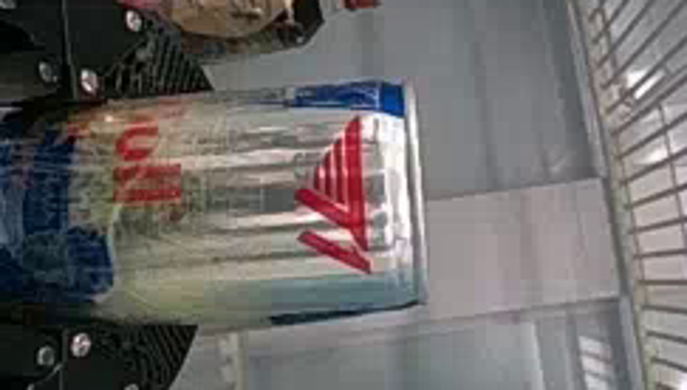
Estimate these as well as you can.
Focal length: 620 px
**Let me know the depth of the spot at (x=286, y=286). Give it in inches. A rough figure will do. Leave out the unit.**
5

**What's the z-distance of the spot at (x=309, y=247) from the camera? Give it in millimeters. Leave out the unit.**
120

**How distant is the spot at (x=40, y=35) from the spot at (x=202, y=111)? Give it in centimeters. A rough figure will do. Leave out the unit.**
4

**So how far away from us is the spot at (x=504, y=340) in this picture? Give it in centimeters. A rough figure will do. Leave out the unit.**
42

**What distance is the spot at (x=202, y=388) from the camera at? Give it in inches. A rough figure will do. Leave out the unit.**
15

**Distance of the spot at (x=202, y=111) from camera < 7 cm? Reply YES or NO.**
NO

